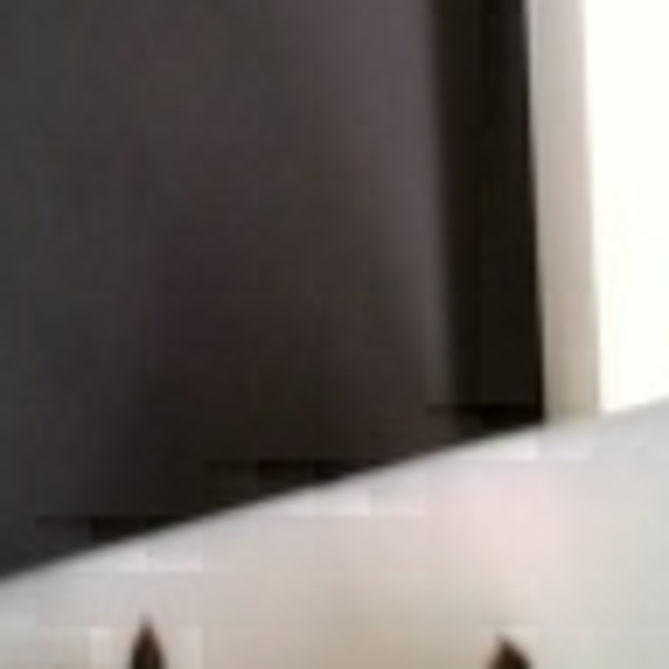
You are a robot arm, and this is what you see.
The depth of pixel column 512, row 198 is 21.2 centimetres.
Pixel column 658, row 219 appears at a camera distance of 18.5 centimetres.
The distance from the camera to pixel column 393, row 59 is 20.5 centimetres.
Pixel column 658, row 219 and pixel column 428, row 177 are 4.3 centimetres apart.
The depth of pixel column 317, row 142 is 20.5 centimetres.
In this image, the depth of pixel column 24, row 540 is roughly 20.9 centimetres.
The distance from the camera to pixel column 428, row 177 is 20.9 centimetres.
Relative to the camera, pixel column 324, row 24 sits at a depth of 20.2 centimetres.
